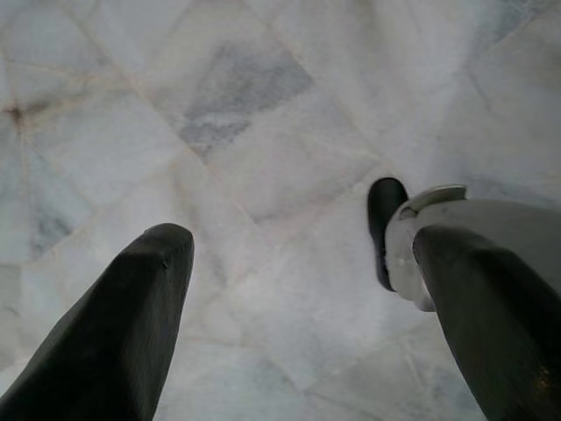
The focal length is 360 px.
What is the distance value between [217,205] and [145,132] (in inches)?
7.57

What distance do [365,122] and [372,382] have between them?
467 millimetres

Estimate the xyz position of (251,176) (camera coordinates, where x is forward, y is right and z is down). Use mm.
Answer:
(639, -61, -60)

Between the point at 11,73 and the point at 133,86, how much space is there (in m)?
0.258

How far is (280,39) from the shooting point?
60.3 centimetres

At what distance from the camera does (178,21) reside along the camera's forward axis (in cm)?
62.5

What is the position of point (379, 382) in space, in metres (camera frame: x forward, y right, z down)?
(0.648, 0.172, 0.315)

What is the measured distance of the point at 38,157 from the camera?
698 millimetres

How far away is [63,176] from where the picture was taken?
0.695 metres

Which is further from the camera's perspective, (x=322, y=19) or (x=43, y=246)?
(x=43, y=246)

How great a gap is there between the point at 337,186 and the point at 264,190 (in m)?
0.129

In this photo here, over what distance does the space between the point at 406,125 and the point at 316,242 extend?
0.251 meters

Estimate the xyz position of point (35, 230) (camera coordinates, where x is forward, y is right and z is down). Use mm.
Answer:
(720, -510, 40)

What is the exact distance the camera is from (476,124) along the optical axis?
0.575 metres

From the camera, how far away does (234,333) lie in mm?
671

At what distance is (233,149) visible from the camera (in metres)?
0.637

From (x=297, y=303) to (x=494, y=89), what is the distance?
0.490 m

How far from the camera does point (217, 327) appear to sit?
0.673 metres

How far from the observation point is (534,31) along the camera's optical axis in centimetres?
54.8

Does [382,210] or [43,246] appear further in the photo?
[43,246]
